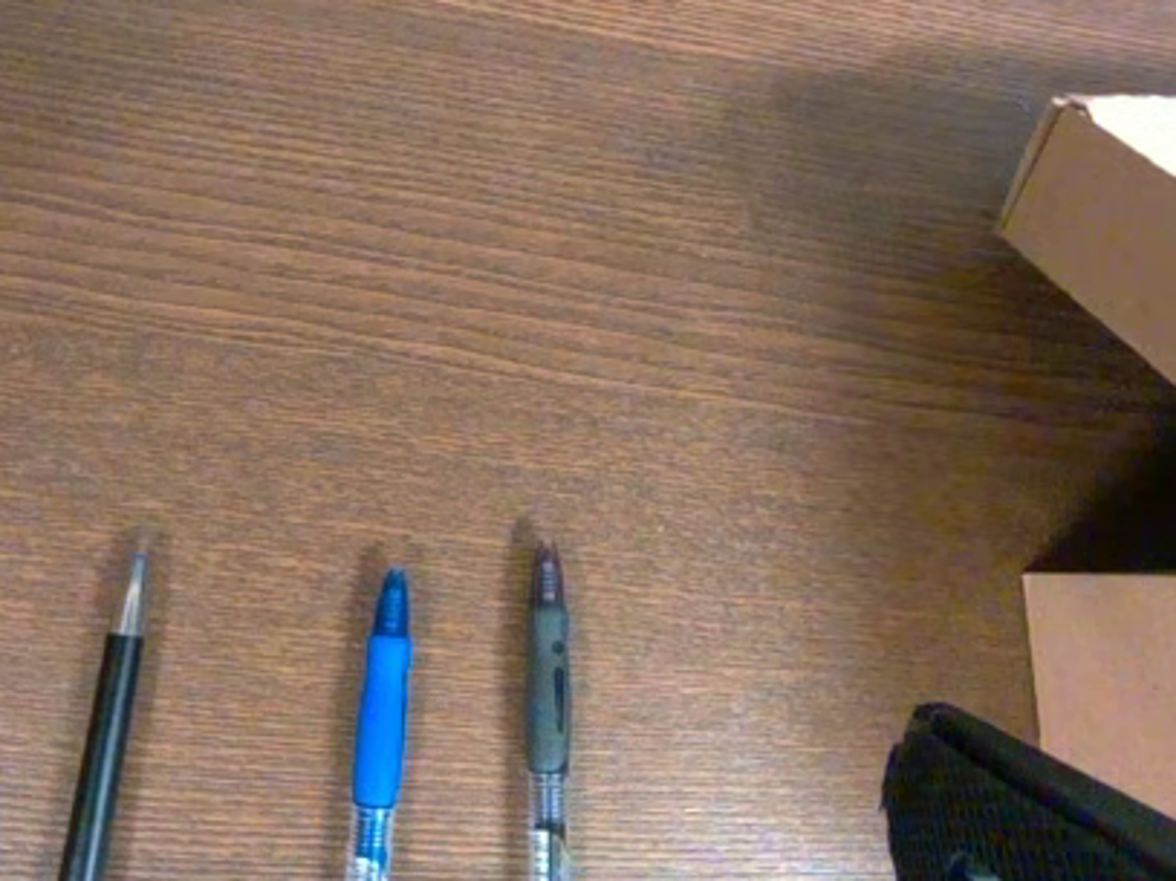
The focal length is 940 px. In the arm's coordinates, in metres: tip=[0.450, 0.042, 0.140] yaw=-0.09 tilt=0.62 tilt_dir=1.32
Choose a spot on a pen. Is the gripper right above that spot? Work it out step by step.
Pen: at (385, 651)
Going straight down, the gripper lands at: (383, 650)
Gap right in the picture ≈ 0.001 m
Gap up in the picture ≈ 0.000 m
Picture right, in the arm's axes = (cos(yaw), sin(yaw)) = (cos(-0.09), sin(-0.09)) = (0.996, -0.090)
Picture up, in the arm's axes = (-sin(yaw), cos(yaw)) = (0.090, 0.996)
Move = gap right × picture right + gap up × picture up = 0.001 × (0.996, -0.090) + 0.000 × (0.090, 0.996) = (0.001, 0.000) m
Goal = tip + move = (0.450, 0.042) + (0.001, 0.000) = (0.451, 0.042) m
Length of the move = √(0.001² + 0.000²) = 0.001 m
Lined up (within 0.02 m)? 0.001 < 0.02, so yes
